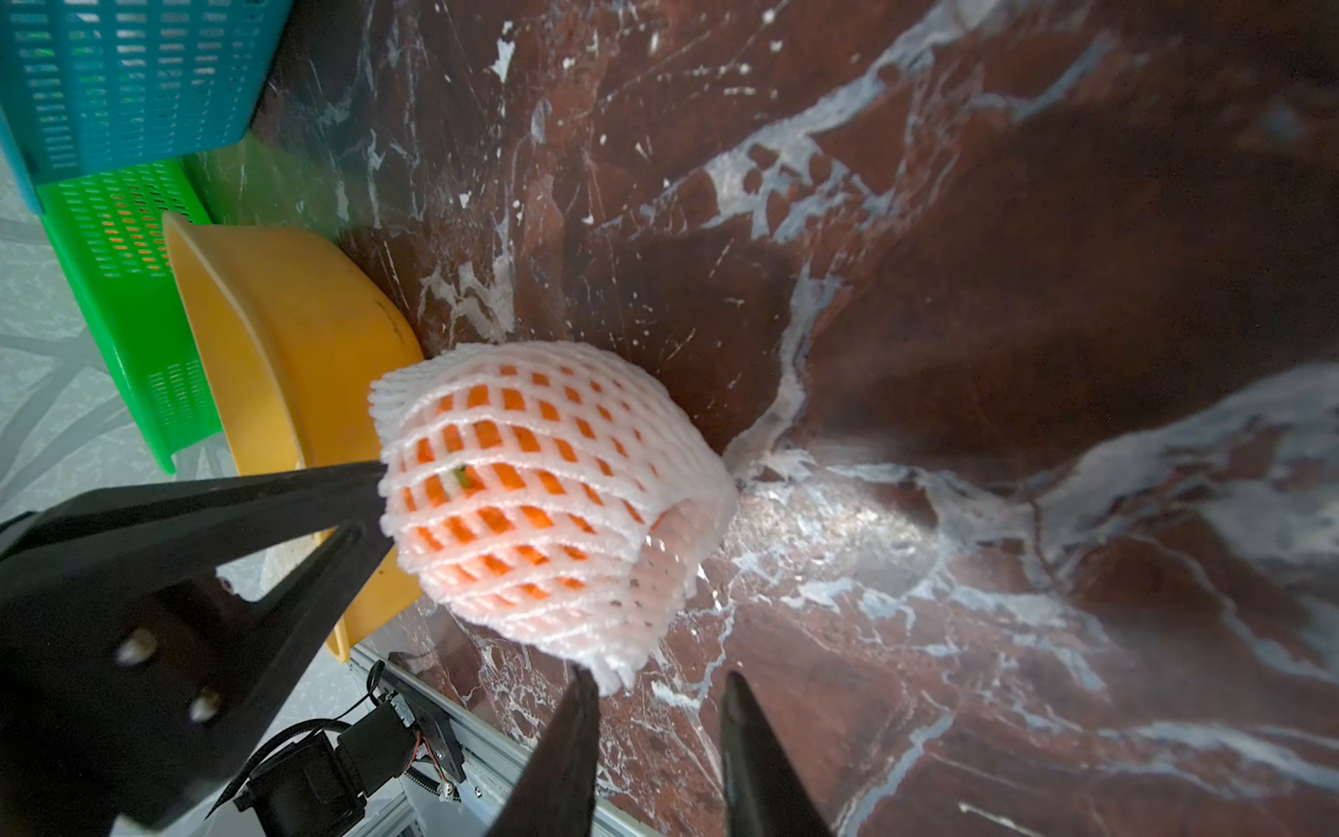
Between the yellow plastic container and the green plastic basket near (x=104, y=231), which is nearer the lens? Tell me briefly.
The yellow plastic container, by the look of it.
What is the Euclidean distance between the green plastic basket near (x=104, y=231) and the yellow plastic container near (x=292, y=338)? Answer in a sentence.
My estimate is 0.324 m.
